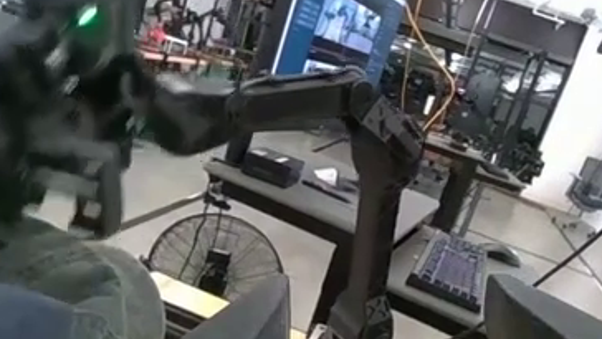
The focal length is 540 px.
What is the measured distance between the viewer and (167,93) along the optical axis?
0.448m

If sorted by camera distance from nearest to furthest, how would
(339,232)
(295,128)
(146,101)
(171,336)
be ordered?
(146,101) → (295,128) → (171,336) → (339,232)

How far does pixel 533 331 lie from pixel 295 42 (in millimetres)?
1084

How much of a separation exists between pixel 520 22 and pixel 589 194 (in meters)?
2.033

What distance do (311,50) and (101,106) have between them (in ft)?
2.792

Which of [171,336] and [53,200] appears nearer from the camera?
[53,200]

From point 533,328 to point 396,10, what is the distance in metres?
1.600

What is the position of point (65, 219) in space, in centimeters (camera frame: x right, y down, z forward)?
(-14.1, 3.0, 33.0)

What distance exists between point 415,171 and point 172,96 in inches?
11.18

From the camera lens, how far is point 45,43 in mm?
343

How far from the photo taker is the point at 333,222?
1.190 meters

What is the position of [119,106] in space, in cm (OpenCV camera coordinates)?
(-13.5, -4.7, 41.4)

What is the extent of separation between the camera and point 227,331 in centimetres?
7.8

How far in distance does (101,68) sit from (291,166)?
0.954 m

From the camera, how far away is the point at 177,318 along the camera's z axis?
0.820 metres

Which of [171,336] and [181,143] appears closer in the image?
[181,143]

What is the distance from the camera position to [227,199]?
1.309 metres

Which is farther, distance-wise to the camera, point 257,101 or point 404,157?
point 404,157

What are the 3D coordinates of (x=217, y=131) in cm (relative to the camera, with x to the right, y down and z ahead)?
(-7.2, -3.2, 47.4)

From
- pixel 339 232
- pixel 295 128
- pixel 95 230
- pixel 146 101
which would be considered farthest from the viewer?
pixel 339 232

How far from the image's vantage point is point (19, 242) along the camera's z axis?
0.399 m

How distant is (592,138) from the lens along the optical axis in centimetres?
572.5

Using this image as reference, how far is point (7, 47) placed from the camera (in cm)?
32.4
